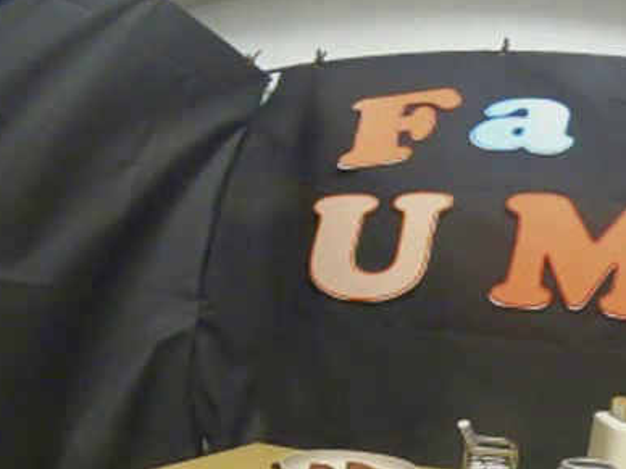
(1) Tell me: the surface at (571, 12) or the small metal holder @ (486, 468), which is nearer the camera? Use a full sentence.
Solution: Looking at the surface at (571, 12) and the small metal holder @ (486, 468), the camera sits closer to the small metal holder @ (486, 468).
(2) The surface at (302, 152) vs the surface at (376, 29), which is nearer the lens? Use a full sentence.
Solution: Depth-wise, of the surface at (302, 152) and the surface at (376, 29), the nearer is the surface at (302, 152).
(3) Could you figure out which of the surface at (139, 348) and the surface at (612, 279) is farther away? Use a full sentence.
Solution: Between the surface at (612, 279) and the surface at (139, 348), the one that lies farther from the camera is the surface at (139, 348).
(4) Distance of the surface at (139, 348) relative to the small metal holder @ (486, 468)? Use a full sentence.
Solution: distance from the small metal holder @ (486, 468) to the surface at (139, 348) is roughly 0.706 m
(5) What's the straight distance from the surface at (376, 29) over to the surface at (571, 12)? Use a full sentence.
Solution: The estimated distance from the surface at (571, 12) to the surface at (376, 29) is 0.506 m.
(6) Roughly how far is the surface at (302, 152) from the surface at (126, 348) in the actual scene? Use a full sentence.
Solution: In the real scene, the surface at (302, 152) and the surface at (126, 348) are separated by 0.564 m, point to point.
(7) Quick one: depth of the surface at (126, 348)? Use a full sentence.
Solution: The surface at (126, 348) lies at roughly 0.979 m from the camera.
(8) How far does the camera sit from the surface at (281, 334)? Use a full sentence.
Solution: The depth of the surface at (281, 334) is 1.008 m.
